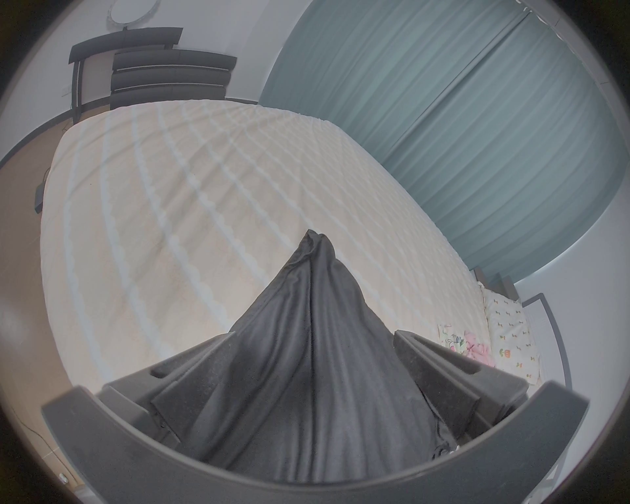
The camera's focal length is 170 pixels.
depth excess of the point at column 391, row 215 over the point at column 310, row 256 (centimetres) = 31.9
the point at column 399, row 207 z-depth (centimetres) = 71.4
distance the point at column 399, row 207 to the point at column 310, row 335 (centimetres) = 70.7
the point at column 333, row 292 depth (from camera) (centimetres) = 27.1
